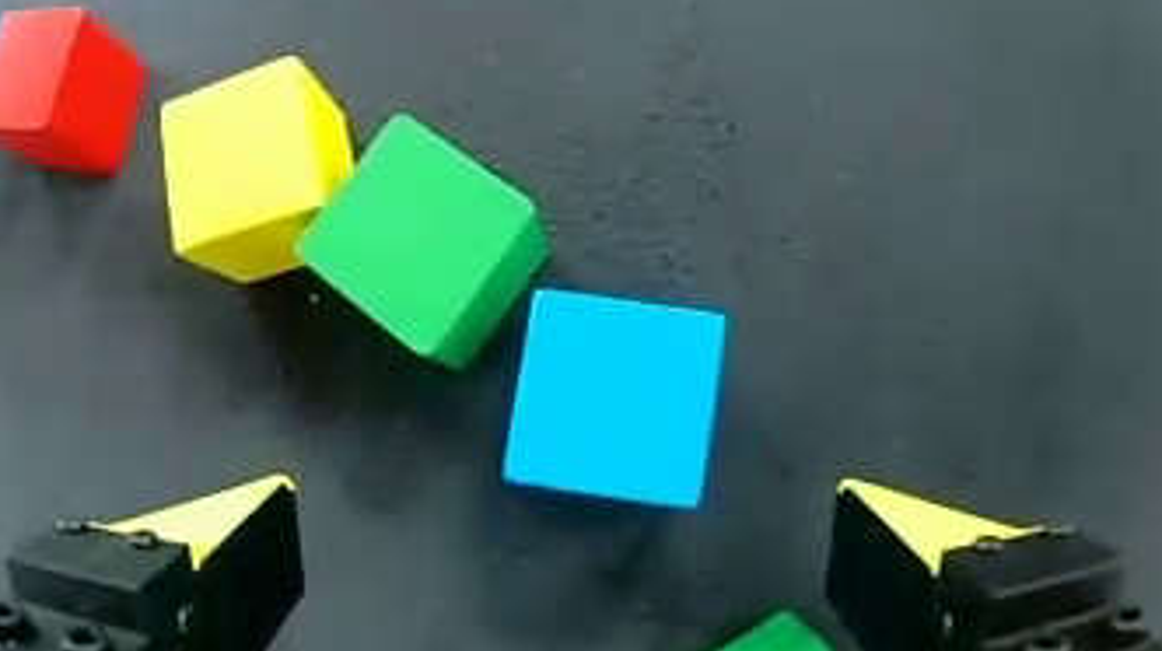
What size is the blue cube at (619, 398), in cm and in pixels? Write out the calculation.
Real span ≈ 3.0 cm
Edge pixels: (520, 383), (713, 413)
Span in pixels = √((713 − 520)² + (413 − 383)²) = 195 px
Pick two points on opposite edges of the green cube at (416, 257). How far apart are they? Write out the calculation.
Real span ≈ 3.0 cm
Edge pixels: (372, 316), (485, 168)
Span in pixels = √((485 − 372)² + (316 − 168)²) = 186 px
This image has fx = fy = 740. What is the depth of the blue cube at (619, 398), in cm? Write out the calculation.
Distance = focal length × real span / span in pixels = 740 × 3.0 / 195 = 11.4 cm
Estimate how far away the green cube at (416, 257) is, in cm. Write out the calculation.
Distance = focal length × real span / span in pixels = 740 × 3.0 / 186 = 11.9 cm
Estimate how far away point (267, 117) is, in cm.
12.2
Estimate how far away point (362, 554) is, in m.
0.130
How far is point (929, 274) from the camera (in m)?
0.140
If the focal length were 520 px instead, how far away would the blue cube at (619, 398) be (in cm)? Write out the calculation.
Distance = focal length × real span / span in pixels = 520 × 3.0 / 195 = 8.0 cm
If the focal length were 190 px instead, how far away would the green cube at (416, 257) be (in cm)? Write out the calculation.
Distance = focal length × real span / span in pixels = 190 × 3.0 / 186 = 3.1 cm
